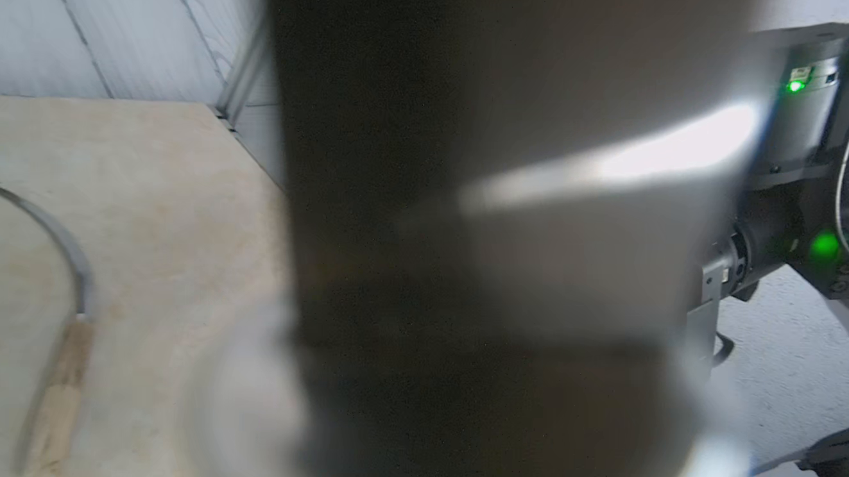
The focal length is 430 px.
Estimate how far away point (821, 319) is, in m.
0.544
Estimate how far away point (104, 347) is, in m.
0.384
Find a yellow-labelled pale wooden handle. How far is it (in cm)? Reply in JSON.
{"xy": [55, 414], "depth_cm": 33.0}
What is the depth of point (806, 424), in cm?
58.3
